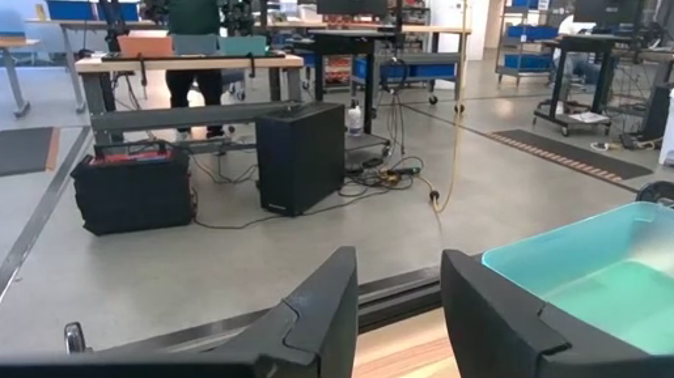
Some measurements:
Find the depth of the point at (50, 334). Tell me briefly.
About 1.62 m from the camera.
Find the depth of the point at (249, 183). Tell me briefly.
About 2.96 m from the camera.
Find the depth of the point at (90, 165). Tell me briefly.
About 2.13 m from the camera.
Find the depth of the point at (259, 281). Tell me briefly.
About 1.91 m from the camera.
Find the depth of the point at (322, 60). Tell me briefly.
About 3.20 m from the camera.
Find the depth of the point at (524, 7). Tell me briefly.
About 5.09 m from the camera.
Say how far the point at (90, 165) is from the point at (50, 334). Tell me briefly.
My estimate is 0.84 m.
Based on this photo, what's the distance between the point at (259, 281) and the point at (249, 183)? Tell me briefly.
approx 1.17 m
